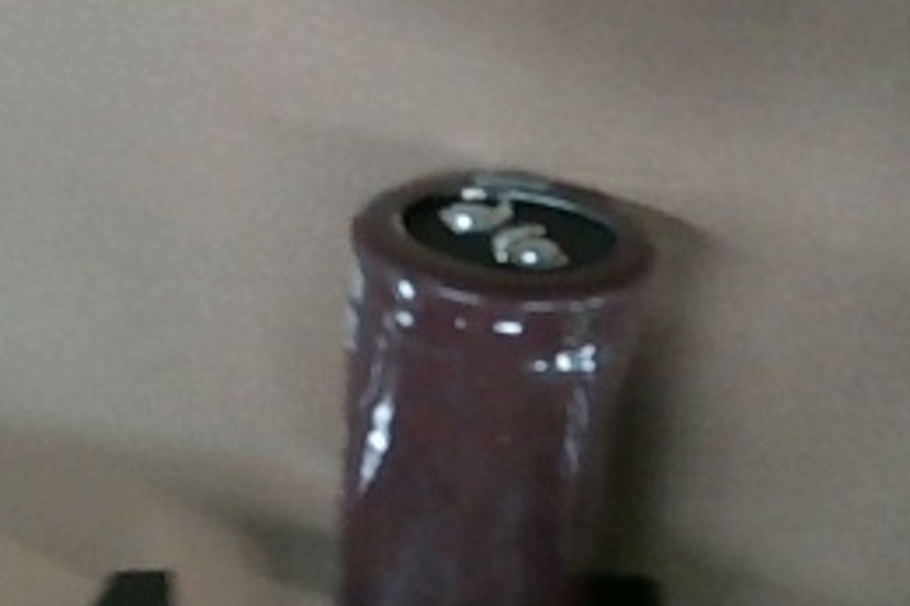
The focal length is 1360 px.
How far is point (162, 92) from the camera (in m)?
0.153
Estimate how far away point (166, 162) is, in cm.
15.6
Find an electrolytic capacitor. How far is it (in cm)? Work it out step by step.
Pixel: (484, 499)
Edges: (344, 485), (613, 499)
Apparent span = √((613 − 344)² + (499 − 485)²) = 269 px
Real span ≈ 2.8 cm
Distance = focal length × real span / apparent span = 1360 × 2.8 / 269 = 14.2 cm
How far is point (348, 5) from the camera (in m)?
0.144
